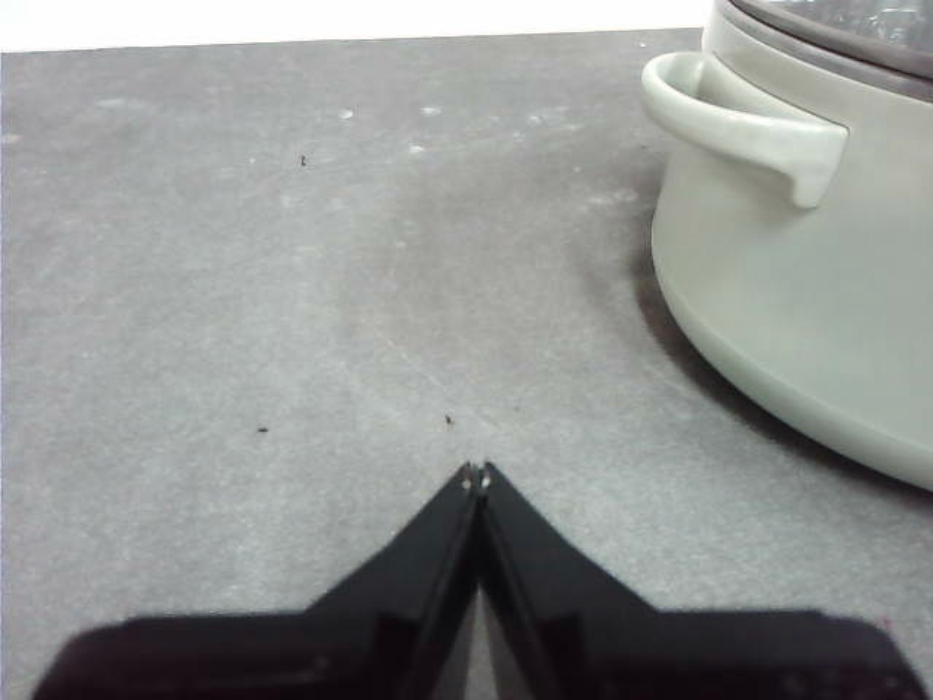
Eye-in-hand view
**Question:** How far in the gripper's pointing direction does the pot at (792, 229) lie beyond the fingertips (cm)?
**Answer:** About 9.2 cm.

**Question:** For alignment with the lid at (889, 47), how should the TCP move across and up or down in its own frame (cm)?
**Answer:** 10.7 cm to the right; 8.5 cm up.

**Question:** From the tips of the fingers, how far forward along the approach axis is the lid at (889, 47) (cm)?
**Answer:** About 7.4 cm.

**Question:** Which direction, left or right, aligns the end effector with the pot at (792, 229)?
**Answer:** Right.

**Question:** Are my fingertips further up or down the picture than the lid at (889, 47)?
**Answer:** Down.

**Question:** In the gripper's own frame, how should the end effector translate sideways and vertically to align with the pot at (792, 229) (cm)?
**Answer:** 9.8 cm to the right; 3.5 cm up.

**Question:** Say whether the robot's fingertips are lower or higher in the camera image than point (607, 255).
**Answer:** Lower.

